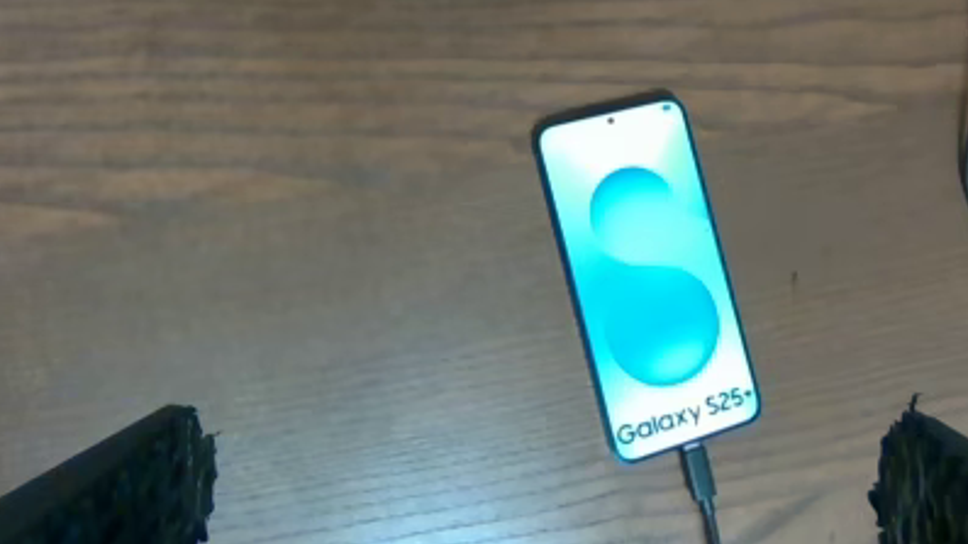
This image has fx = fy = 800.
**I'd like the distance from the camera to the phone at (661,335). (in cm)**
I'd say 36.5cm.

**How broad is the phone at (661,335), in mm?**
About 74mm across.

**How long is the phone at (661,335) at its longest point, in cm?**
That's around 16.1cm.

